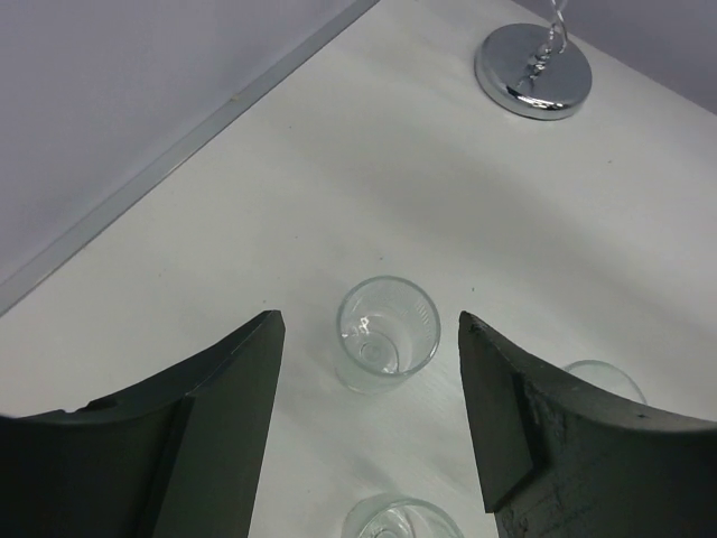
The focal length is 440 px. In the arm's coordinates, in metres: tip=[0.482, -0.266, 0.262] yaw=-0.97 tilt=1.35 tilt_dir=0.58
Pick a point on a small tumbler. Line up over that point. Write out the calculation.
Small tumbler: pixel (387, 319)
Going straight down, the gripper lands at: (344, 424)
Gap right in the image ≈ 0.032 m
Gap up in the image ≈ 0.076 m
Image right, in the arm's axes = (cos(yaw), sin(yaw)) = (cos(-0.97), sin(-0.97)) = (0.565, -0.825)
Image up, in the arm's axes = (-sin(yaw), cos(yaw)) = (0.825, 0.565)
Move = gap right * image right + gap up * image up = 0.032 * (0.565, -0.825) + 0.076 * (0.825, 0.565) = (0.081, 0.017) m
Target = tip + move = (0.482, -0.266) + (0.081, 0.017) = (0.563, -0.249) m
Length of the move = sqrt(0.081^2 + 0.017^2) = 0.083 m
Lined up to begin with (within 0.02 m)? 0.083 >= 0.02, so no
